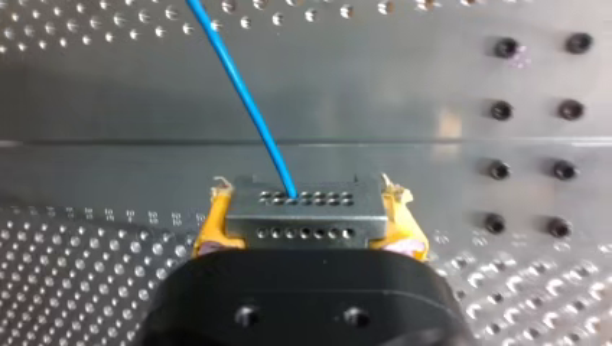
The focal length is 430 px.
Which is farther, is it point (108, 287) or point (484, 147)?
point (108, 287)

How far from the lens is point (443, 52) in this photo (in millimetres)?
221

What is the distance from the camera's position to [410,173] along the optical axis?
0.797ft

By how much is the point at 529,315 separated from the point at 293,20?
0.21 m

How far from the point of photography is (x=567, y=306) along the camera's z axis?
23.3 centimetres

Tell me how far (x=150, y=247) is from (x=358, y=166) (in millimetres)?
173

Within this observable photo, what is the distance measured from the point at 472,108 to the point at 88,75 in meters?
0.25

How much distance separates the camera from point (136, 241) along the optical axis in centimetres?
32.6

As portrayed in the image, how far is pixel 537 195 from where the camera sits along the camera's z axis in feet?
0.73

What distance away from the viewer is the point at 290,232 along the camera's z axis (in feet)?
0.39

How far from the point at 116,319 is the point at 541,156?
33.2 cm

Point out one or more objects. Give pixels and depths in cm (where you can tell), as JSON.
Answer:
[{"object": "table", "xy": [108, 108], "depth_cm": 30.2}, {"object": "thin blue cable", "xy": [246, 92]}, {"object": "connector", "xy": [303, 206], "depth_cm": 11.9}]

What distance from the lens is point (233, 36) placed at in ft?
0.84

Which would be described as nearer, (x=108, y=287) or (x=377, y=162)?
(x=377, y=162)

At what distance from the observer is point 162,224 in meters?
0.31

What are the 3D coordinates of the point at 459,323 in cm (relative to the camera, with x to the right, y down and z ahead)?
(2.7, 2.5, 7.6)

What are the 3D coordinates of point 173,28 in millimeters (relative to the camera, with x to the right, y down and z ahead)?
(-81, -93, 268)

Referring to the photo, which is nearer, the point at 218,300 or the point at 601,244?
the point at 218,300
